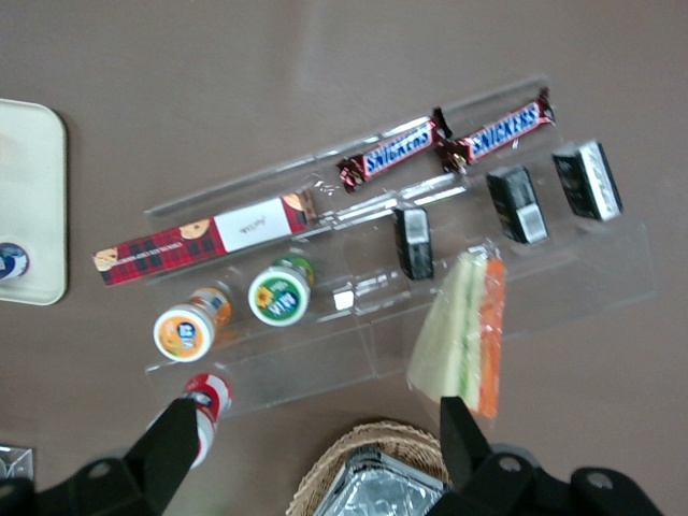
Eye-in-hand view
Could you estimate how far the point at [271, 424] is from the camera in centimeters? About 60.7 cm.
Let me check the distance from the point at [288, 475] to the point at [271, 424]. Measure in centimeters. Straight line: 9.0 cm.
Pick the farther one: the point at [288, 475] or the point at [124, 36]. It would be the point at [288, 475].
